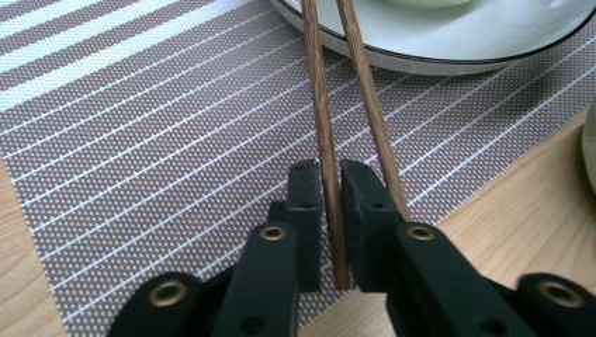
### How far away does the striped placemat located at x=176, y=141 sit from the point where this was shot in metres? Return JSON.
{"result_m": 0.138}

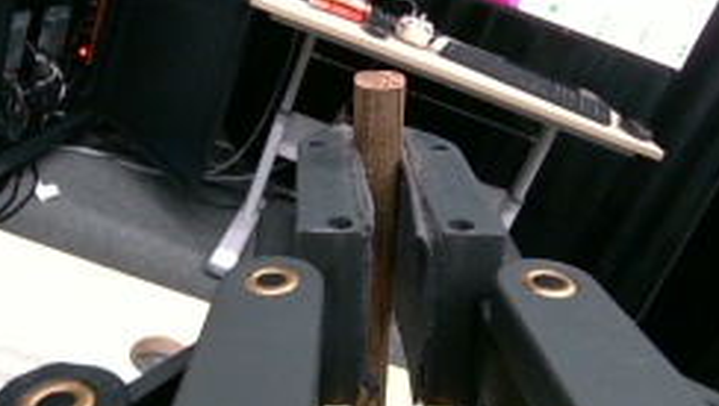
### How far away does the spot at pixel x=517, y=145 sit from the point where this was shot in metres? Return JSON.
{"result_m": 2.031}

